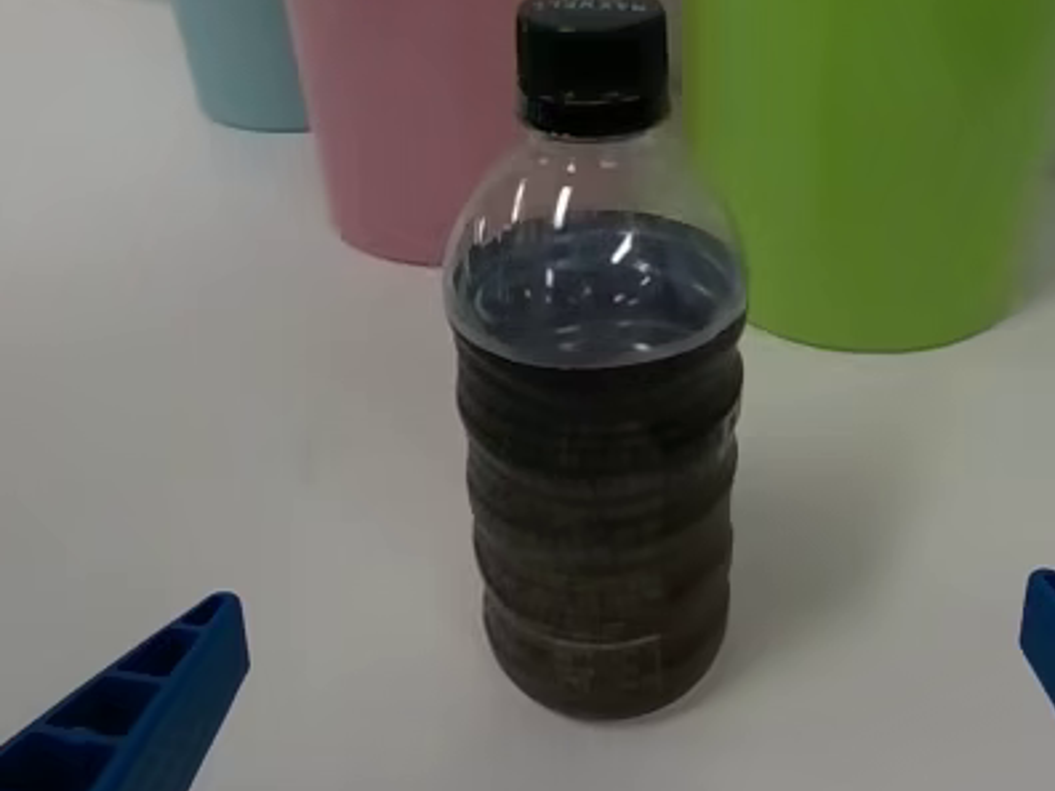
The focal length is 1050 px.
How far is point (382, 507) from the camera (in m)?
0.352
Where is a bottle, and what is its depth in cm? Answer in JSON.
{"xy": [595, 379], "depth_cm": 21.6}
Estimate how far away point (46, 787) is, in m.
0.109
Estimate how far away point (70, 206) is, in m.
0.543
